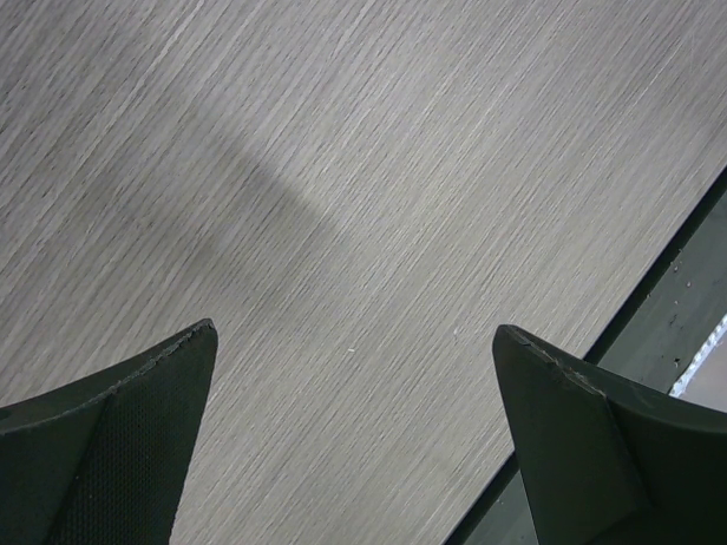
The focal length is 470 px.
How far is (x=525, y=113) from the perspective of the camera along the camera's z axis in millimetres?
259

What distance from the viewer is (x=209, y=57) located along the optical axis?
187 mm

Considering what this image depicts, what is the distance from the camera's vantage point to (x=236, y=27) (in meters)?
0.188

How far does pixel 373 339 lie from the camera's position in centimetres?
26.2

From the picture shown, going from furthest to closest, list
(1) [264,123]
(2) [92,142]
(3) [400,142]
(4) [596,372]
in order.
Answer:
(3) [400,142], (1) [264,123], (2) [92,142], (4) [596,372]

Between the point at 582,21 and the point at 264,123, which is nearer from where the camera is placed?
the point at 264,123

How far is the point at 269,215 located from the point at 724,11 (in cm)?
32.7

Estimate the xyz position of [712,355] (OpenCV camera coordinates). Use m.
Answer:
(0.326, 0.078, 0.424)

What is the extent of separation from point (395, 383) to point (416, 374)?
14 mm

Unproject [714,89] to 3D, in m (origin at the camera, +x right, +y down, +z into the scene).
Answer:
(0.247, -0.129, 0.319)

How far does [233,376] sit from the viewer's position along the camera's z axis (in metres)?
0.233

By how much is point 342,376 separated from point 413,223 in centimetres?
9.4

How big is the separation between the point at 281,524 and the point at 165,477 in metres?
0.193

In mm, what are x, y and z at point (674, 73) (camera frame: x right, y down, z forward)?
(204, -130, 298)

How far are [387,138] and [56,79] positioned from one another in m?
0.138

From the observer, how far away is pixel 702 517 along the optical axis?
62 millimetres

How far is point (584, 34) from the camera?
0.853 feet

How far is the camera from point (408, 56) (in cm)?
22.1

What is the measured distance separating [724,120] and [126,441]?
16.58 inches

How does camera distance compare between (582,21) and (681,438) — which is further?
(582,21)

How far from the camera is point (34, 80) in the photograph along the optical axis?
166 mm

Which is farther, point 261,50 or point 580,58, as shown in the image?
point 580,58

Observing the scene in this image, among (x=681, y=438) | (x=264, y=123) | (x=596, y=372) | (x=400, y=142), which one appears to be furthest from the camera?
(x=400, y=142)
